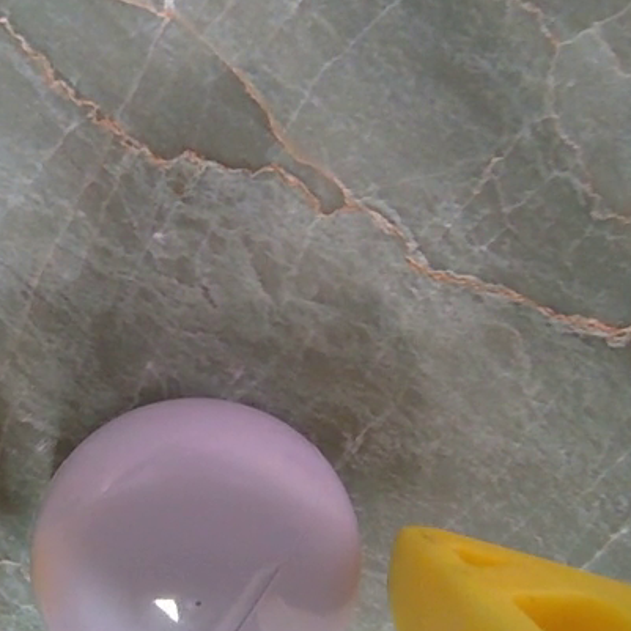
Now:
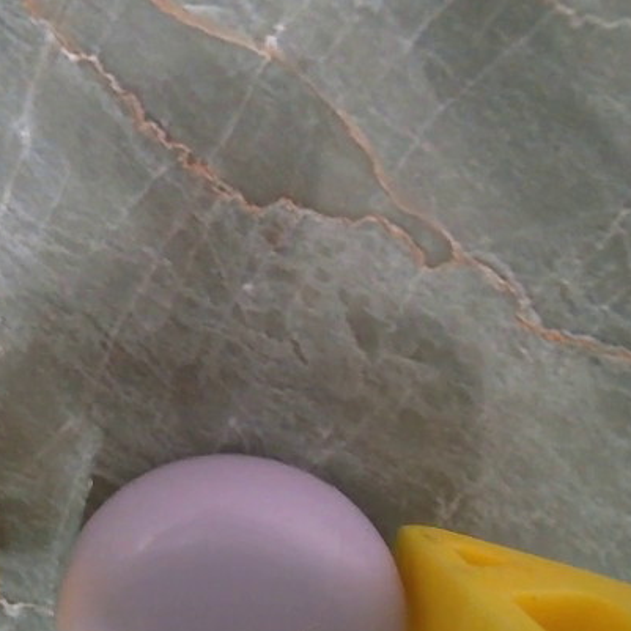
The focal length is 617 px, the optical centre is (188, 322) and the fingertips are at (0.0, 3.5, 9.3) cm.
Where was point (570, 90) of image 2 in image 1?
[440, 48]
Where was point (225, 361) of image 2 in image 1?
[140, 307]
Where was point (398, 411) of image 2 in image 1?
[304, 351]
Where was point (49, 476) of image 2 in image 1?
out of view
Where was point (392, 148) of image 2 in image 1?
[284, 103]
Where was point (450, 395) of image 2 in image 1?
[351, 334]
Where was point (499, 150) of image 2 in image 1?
[381, 103]
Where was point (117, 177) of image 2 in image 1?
[31, 133]
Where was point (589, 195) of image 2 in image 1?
[463, 145]
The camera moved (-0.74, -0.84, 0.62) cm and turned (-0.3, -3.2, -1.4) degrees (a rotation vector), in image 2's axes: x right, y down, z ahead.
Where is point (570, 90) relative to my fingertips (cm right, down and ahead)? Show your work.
Same point in image 1: (440, 48)
Lens distortion: small
With the camera's turn undone = (440, 48) rotated by (0.3, 3.2, 1.4) degrees = (489, 44)
Shift in x = 489 - 570 = -81 px
Pixels from centre = 489 - 188 = 301 px
Depth = (focal length × move right - pixels from centre × move ahead) / shift = (617 × (-0.74) - 301 × 0.62) / (-81) = (-456.58 - 186.62) / (-81) = -643.2 / (-81) = 7.9 cm
Right of the camera = (x - centre x) × depth / focal length = (570 - 188) × 7.9 / 617 = 4.9 cm
Down from the camera = (y - centre y) × depth / focal length = (90 - 322) × 7.9 / 617 = -3.0 cm
Offset = (right, down, depth) - fingertips = (4.9, -3.0, 7.9) - (0.0, 3.5, 9.3) = (4.9, -6.5, -1.4) cm
Would closing now pinch that exact spot? no
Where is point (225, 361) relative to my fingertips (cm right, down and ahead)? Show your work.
Same point in image 1: (140, 307)
Lens distortion: small
With the camera's turn undone = (140, 307) rotated by (0.3, 3.2, 1.4) degrees = (175, 303)
Shift in y = 303 - 361 = -58 px
Pixels from centre = 303 - 322 = -19 px
Depth = (focal length × move down - pixels from centre × move ahead) / shift = (617 × (-0.84) - (-19) × 0.62) / (-58) = (-518.28 - (-11.78)) / (-58) = -506.5 / (-58) = 8.7 cm
Right of the camera = (x - centre x) × depth / focal length = (225 - 188) × 8.7 / 617 = 0.5 cm
Down from the camera = (y - centre y) × depth / focal length = (361 - 322) × 8.7 / 617 = 0.5 cm
Offset = (right, down, depth) - fingertips = (0.5, 0.5, 8.7) - (0.0, 3.5, 9.3) = (0.5, -3.0, -0.6) cm
Would closing now pinch that exact spot? no
